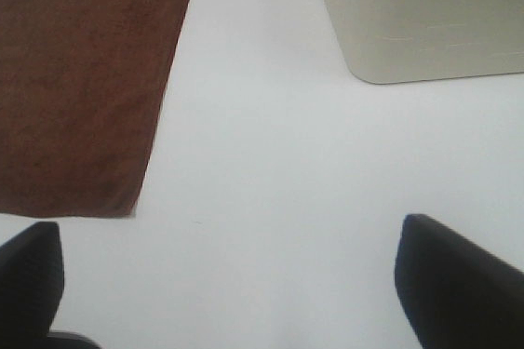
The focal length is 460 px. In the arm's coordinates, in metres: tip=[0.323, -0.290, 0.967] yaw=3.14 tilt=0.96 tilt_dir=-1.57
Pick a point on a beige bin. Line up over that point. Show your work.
Beige bin: pixel (422, 7)
Where the gripper would land: below the picture
Offset right in the picture ≈ 0.168 m
Offset up in the picture ≈ 0.258 m
Picture right, in the arm's axes = (cos(yaw), sin(yaw)) = (cos(3.14), sin(3.14)) = (-1.000, 0.002)
Picture up, in the arm's axes = (-sin(yaw), cos(yaw)) = (-0.002, -1.000)
Move = offset right × picture right + offset up × picture up = 0.168 × (-1.000, 0.002) + 0.258 × (-0.002, -1.000) = (-0.169, -0.258) m
Goal = tip + move = (0.323, -0.290) + (-0.169, -0.258) = (0.154, -0.548) m
Distance to move = √((-0.169)² + (-0.258)²) = 0.308 m
Already lined up (within 0.02 m)? 0.308 ≥ 0.02, so no
